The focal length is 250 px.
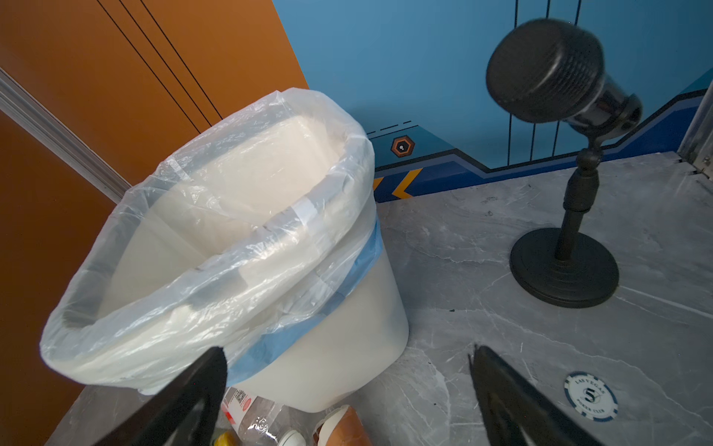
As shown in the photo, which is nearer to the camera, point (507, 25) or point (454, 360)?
point (454, 360)

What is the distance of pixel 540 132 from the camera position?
44.1 centimetres

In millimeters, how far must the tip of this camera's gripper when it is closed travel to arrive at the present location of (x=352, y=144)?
115

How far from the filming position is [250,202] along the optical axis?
14.18 inches

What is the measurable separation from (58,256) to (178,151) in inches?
21.72

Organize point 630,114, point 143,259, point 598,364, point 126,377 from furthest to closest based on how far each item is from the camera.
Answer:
point 598,364
point 143,259
point 630,114
point 126,377

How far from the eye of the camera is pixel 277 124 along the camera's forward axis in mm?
324

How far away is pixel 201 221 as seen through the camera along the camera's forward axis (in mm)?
338

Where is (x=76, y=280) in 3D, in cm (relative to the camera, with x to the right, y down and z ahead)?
(-20.1, 4.4, 18.5)

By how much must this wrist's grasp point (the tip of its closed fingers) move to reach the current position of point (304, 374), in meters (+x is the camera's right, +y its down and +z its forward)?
(-0.042, 0.098, 0.156)

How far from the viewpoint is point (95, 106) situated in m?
0.54

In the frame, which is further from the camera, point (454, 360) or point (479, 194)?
point (479, 194)

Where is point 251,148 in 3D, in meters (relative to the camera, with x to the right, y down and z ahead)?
(-0.128, -0.083, 0.331)

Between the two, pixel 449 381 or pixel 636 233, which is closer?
pixel 449 381

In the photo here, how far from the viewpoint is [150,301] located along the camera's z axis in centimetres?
13.2

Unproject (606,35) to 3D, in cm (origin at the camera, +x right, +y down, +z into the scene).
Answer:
(35.6, -23.1, 34.3)

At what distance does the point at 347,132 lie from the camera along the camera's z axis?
0.18 meters

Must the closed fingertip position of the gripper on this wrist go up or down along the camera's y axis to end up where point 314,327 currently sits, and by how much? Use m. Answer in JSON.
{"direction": "down", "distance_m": 0.036}

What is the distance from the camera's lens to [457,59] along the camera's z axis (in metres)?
0.39

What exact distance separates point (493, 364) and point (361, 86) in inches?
17.21

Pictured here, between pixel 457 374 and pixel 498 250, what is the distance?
0.618 ft

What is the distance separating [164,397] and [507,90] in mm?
182

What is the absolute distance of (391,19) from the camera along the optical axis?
0.36 m

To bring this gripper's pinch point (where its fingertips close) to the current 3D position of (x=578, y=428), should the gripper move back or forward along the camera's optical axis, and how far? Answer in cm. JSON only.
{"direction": "back", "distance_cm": 3.6}

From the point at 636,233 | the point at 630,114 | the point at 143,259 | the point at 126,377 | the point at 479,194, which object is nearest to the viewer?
the point at 126,377

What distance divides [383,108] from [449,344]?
0.37 meters

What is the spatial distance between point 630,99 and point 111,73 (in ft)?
2.47
